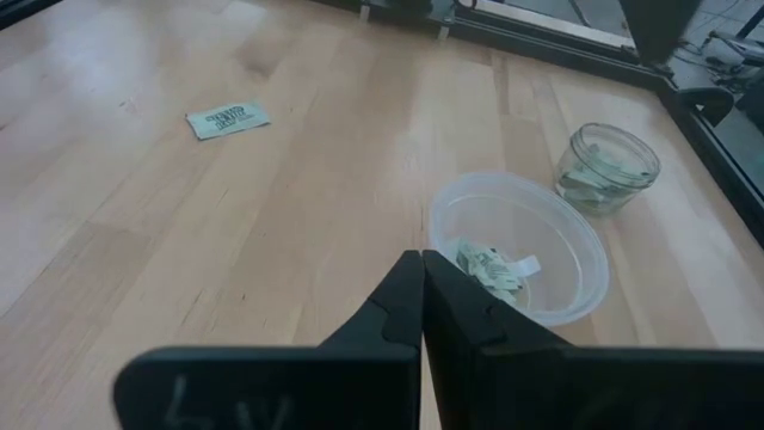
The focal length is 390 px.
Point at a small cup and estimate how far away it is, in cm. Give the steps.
Location: (609, 166)
Opposite edges: (565, 152), (640, 189)
Size in the image = √((640 − 565)² + (189 − 152)²) = 84 px
Actual size ≈ 6.6 cm
Distance from the camera = focal length × actual size ÷ size in the image = 390 × 6.6 ÷ 84 = 30.6 cm
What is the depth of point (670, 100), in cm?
50.3
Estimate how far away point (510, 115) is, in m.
0.417
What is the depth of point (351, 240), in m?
0.265
